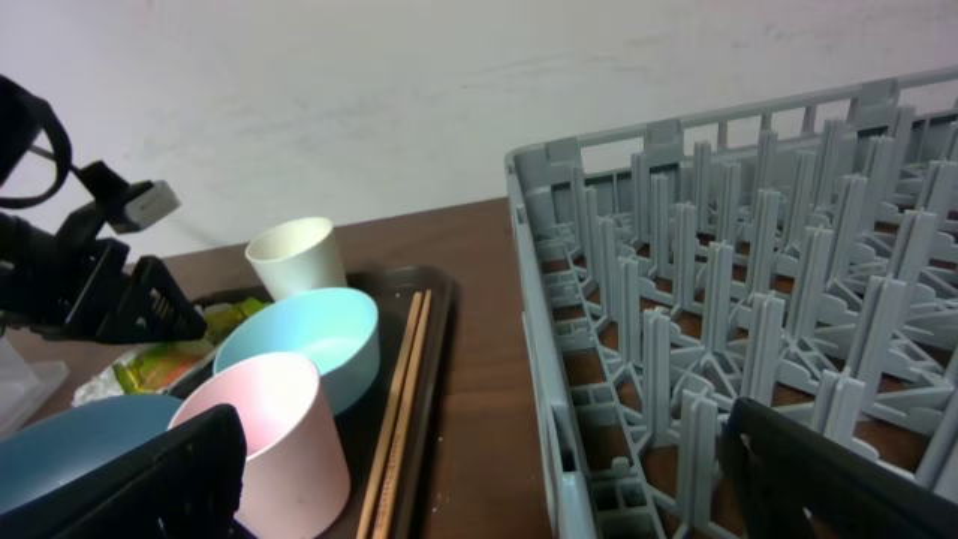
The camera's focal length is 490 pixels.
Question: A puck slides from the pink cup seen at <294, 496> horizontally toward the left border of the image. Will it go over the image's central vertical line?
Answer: No.

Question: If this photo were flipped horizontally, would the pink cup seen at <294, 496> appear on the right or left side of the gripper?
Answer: Right.

